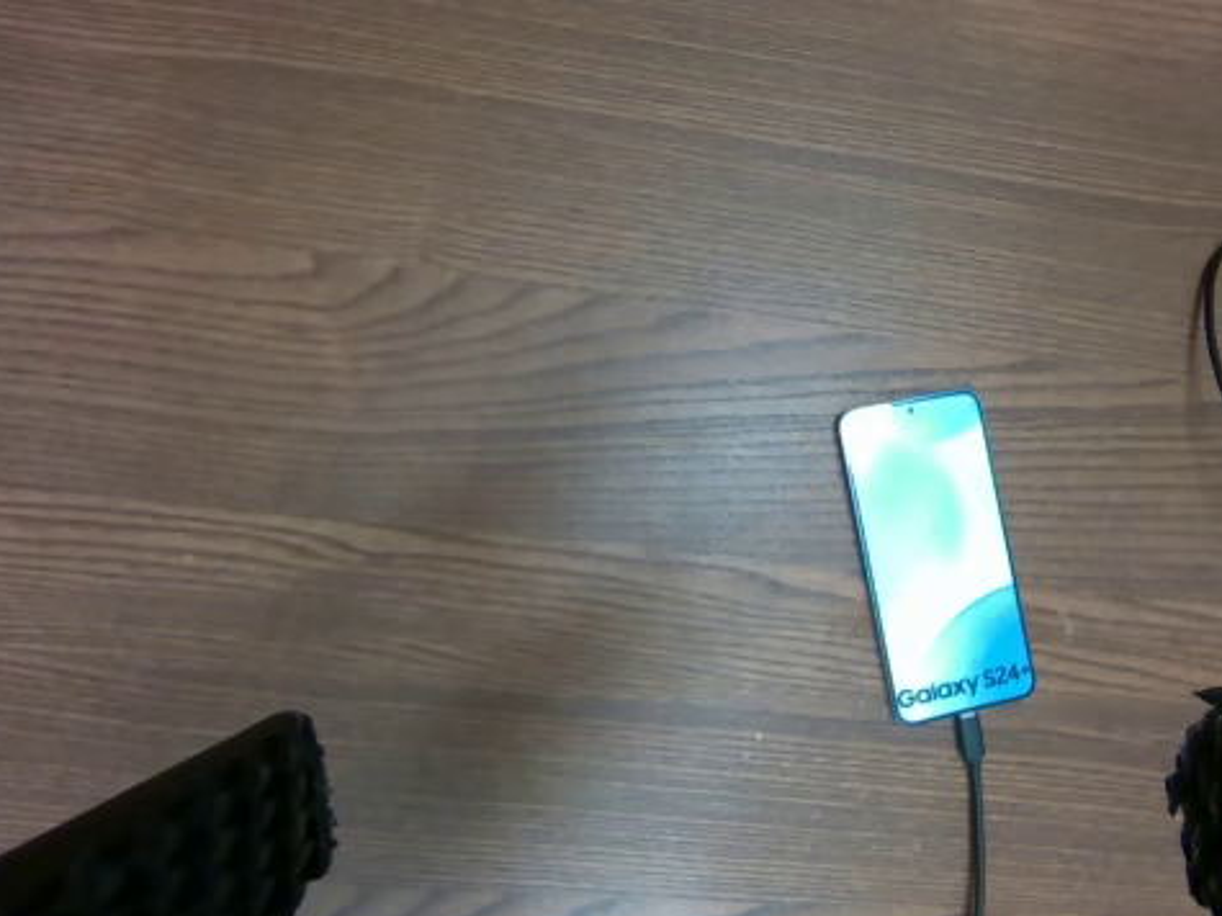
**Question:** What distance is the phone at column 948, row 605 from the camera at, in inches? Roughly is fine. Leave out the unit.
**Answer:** 16

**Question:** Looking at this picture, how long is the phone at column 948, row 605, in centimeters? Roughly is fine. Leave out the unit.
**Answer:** 16

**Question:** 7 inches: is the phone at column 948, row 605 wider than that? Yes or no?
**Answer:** No.

